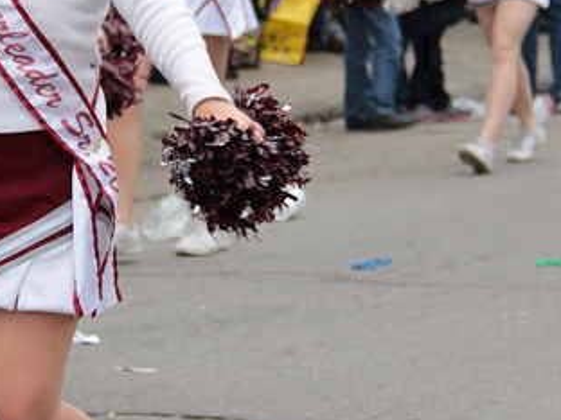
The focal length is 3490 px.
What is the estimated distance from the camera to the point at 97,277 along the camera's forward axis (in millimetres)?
6927

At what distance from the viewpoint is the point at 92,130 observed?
7020 mm

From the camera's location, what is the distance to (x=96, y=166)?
6912 millimetres

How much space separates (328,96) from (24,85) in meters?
16.1

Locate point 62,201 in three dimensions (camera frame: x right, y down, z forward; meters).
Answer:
(-0.43, -0.02, 6.93)

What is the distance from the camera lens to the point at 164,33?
21.8 ft

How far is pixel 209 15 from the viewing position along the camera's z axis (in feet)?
45.7

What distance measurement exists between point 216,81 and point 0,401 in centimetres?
76

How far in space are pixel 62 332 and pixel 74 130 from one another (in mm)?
405

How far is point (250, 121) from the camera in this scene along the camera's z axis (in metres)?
6.52

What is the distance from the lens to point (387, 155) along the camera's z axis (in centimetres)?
1963

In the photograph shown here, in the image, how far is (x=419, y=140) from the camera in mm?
20596

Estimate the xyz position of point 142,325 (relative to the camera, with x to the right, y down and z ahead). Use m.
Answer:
(-0.49, 0.41, 12.39)

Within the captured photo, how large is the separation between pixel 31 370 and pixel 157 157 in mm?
12603

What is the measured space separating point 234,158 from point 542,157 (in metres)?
13.0

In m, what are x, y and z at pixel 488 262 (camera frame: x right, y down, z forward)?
(0.85, 0.22, 14.36)

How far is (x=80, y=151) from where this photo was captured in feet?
22.7
